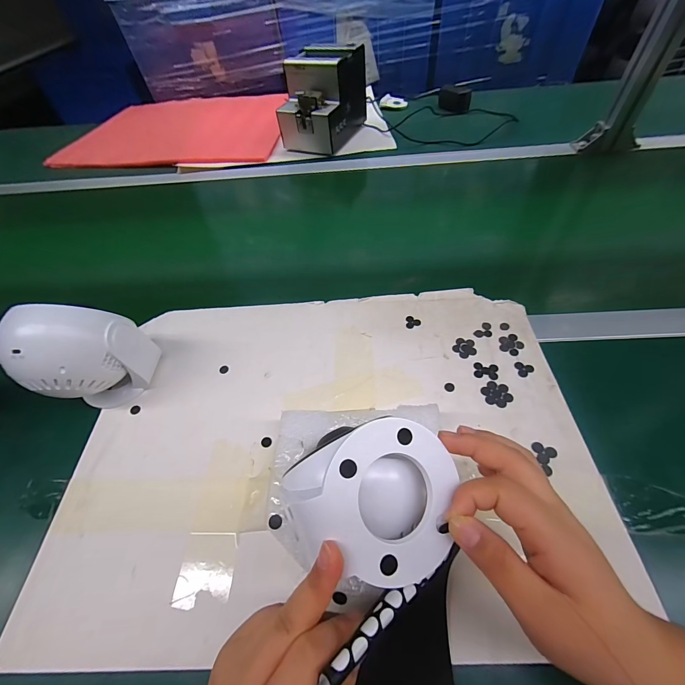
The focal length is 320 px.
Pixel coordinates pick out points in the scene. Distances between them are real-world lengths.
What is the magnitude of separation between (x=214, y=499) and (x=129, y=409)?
15.0cm

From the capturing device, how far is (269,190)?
3.902ft

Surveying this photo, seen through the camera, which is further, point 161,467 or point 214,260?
point 214,260

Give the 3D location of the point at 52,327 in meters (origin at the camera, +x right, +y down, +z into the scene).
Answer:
(-0.260, -0.013, 0.289)

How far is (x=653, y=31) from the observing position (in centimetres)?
50.5

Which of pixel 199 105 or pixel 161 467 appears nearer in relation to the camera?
pixel 161 467

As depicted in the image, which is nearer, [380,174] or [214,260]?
[380,174]

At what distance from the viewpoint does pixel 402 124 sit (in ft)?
2.289

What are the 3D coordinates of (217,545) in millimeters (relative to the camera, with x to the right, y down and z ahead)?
(-107, 172, 274)

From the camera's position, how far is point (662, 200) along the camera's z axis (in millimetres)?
958

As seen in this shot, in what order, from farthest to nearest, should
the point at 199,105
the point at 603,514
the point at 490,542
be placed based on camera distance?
1. the point at 199,105
2. the point at 603,514
3. the point at 490,542

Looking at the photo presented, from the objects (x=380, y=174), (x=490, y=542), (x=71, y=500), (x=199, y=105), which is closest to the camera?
(x=490, y=542)

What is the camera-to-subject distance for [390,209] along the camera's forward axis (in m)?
1.221

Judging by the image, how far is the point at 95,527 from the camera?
29.3cm

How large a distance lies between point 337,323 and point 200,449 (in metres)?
0.207

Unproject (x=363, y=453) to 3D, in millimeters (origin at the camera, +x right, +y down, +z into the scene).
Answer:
(12, 63, 182)

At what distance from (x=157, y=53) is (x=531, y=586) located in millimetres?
1293

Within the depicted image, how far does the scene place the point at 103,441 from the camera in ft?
1.114

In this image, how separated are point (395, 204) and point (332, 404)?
106.5 cm

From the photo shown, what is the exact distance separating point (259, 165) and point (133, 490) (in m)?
0.674

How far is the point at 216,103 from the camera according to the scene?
93.2cm

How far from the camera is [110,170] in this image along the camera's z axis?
0.716m

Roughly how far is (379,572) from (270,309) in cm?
33.4
